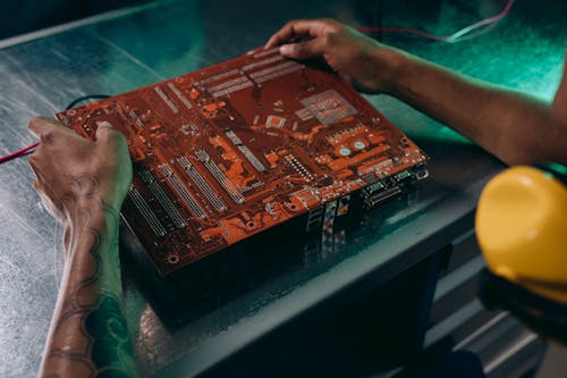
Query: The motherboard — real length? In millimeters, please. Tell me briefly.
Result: close to 310 millimeters
